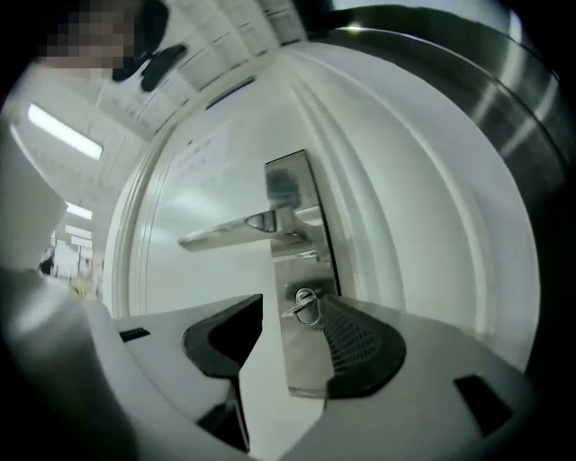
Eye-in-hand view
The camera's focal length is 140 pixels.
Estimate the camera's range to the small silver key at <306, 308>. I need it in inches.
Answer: It's 5.0 inches away.
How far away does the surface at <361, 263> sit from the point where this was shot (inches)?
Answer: Around 4.2 inches.
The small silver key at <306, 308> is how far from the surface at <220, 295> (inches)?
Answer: 5.1 inches or so.
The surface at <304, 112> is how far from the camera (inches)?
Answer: That's 7.0 inches.
